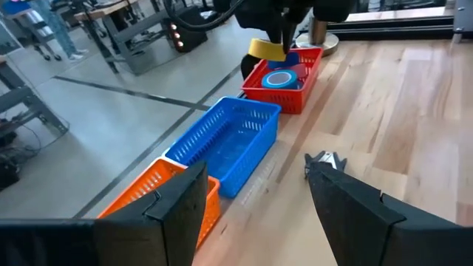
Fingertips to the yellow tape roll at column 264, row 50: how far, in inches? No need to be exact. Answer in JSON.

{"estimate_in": 12}

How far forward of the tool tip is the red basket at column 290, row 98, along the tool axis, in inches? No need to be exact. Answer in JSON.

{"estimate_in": 11}

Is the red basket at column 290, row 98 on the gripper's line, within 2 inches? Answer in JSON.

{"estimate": false}

